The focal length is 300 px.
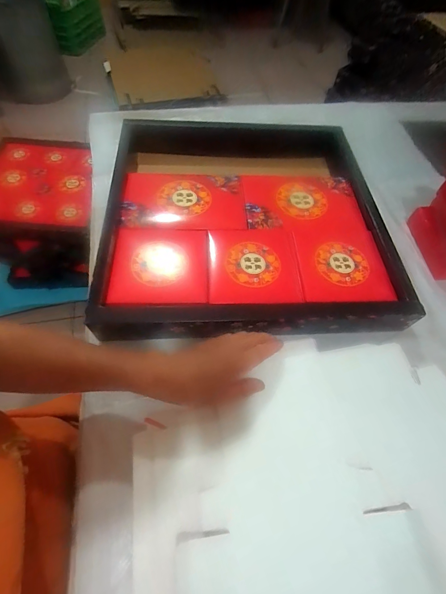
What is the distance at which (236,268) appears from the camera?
0.429 meters

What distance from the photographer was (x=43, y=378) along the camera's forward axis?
0.288 meters

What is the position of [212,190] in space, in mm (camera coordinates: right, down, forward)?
(-17, -179, 513)

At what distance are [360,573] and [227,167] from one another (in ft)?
2.131

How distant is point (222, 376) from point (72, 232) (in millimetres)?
816

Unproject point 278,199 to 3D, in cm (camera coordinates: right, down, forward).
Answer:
(9.3, -16.4, 50.9)

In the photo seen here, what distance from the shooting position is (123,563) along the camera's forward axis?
29.6 centimetres

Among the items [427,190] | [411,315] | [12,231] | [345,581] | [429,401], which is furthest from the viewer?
[12,231]

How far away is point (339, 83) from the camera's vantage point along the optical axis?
44.37 inches

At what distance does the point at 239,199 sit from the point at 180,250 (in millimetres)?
131

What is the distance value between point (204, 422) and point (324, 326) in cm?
20.1

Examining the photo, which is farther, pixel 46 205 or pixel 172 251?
pixel 46 205

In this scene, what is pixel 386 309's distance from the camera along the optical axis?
0.395 m

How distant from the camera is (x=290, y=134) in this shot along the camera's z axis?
24.16 inches

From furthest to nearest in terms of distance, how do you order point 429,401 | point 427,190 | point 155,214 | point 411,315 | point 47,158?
point 47,158 → point 427,190 → point 155,214 → point 411,315 → point 429,401

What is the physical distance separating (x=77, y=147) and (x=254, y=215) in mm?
1014

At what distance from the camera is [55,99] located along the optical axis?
86.82 inches

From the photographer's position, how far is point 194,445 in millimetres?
319

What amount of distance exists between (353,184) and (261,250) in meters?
0.241

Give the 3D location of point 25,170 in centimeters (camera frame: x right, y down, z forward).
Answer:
(-70.3, -44.9, 108.1)

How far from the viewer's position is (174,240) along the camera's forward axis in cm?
47.6

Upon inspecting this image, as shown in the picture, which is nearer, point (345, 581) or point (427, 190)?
point (345, 581)

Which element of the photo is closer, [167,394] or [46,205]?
[167,394]
